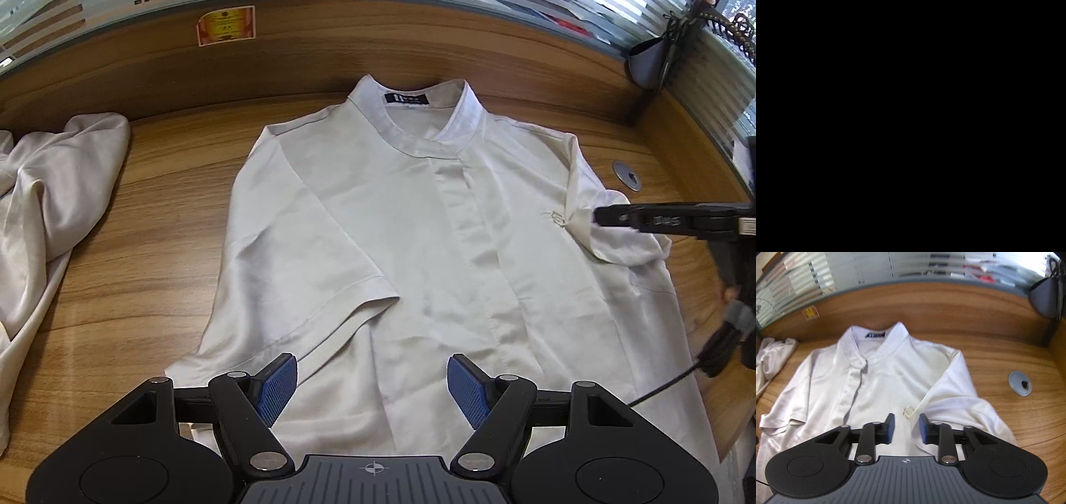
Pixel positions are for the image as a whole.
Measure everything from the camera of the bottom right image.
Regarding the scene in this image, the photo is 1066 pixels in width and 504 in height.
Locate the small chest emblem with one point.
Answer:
(908,412)

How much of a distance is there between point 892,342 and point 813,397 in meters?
0.23

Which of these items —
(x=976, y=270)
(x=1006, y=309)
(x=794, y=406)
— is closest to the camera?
(x=976, y=270)

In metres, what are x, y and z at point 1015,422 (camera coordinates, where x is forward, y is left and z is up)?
(0.203, -0.205, -0.077)

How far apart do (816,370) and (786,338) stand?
0.29 meters

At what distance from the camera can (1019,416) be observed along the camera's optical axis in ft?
0.68

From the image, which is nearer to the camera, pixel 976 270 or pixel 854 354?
pixel 976 270

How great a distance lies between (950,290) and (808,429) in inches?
16.53

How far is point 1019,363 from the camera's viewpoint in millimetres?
275

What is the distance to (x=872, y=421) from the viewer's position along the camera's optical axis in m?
0.25

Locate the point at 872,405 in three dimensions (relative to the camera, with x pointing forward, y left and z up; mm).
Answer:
(265, 61, -45)

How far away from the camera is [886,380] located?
295mm

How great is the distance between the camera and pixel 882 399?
269 millimetres

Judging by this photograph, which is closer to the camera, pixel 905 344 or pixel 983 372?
pixel 983 372

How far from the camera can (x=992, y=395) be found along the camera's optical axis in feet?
0.80

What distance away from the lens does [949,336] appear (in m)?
0.33

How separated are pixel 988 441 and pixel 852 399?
0.26 metres

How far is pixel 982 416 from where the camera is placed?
0.683ft
